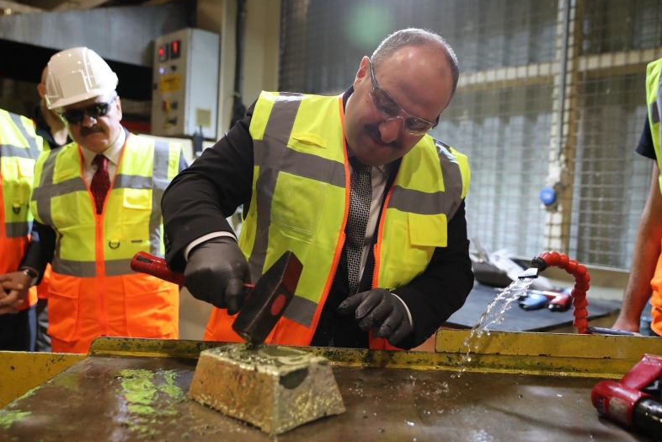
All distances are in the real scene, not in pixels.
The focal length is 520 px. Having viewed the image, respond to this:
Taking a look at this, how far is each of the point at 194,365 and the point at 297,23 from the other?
10.7 ft

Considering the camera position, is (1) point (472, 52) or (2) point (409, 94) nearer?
(2) point (409, 94)

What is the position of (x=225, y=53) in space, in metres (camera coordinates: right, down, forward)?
(-0.75, -1.19, 3.71)

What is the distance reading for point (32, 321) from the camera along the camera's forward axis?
1.99 metres

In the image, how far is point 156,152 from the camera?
1.93 m

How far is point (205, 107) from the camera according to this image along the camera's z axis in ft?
11.9

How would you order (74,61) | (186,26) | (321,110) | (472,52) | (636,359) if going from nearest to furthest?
(636,359)
(321,110)
(74,61)
(472,52)
(186,26)

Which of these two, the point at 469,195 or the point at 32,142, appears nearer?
the point at 32,142

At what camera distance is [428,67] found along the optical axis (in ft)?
3.80

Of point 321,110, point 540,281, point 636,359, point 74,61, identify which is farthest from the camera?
point 540,281

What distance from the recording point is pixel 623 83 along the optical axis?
95.1 inches

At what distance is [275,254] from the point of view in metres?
1.22

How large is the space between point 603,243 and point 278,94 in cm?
187

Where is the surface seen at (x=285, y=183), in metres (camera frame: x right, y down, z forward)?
(-0.10, -0.09, 1.22)

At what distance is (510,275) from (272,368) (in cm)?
191

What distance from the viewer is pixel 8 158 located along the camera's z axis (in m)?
1.89

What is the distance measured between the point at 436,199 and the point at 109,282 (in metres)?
1.14

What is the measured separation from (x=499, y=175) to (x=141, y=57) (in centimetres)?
256

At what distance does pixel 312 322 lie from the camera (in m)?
1.18

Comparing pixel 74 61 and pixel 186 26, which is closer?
pixel 74 61

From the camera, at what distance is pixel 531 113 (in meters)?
2.70

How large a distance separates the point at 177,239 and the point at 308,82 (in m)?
2.95

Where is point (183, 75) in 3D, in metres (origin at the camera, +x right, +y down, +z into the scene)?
(-0.99, -0.98, 3.51)
